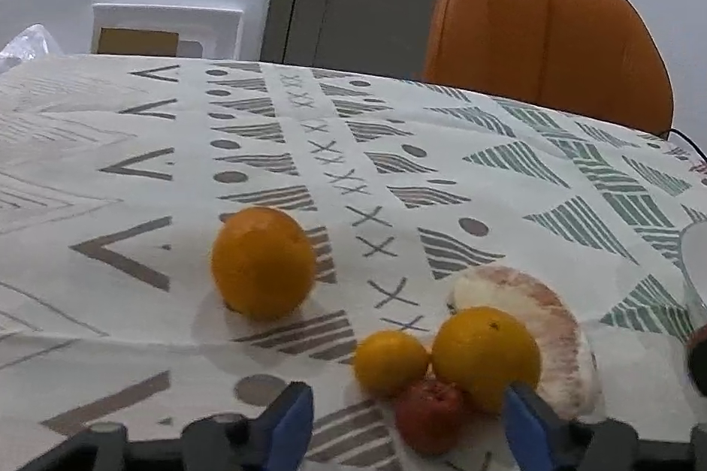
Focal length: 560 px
Q1. Estimate the distance from the camera to the table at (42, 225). Roughly is fine. Write numbers in words.
A1. Twenty-one centimetres.

Q2. Compute the depth of the orange chair in camera coordinates. Roughly is fine. Write numbers in words.
A2. Eighty-two centimetres.

Q3. I'm wondering whether the red apple is less wide than 5 centimetres. True or false?
A3. True.

Q4. Distance between the orange chair at (549, 37) and the red apple at (429, 415) please
Roughly is fine. Write numbers in words.
A4. Seventy-nine centimetres.

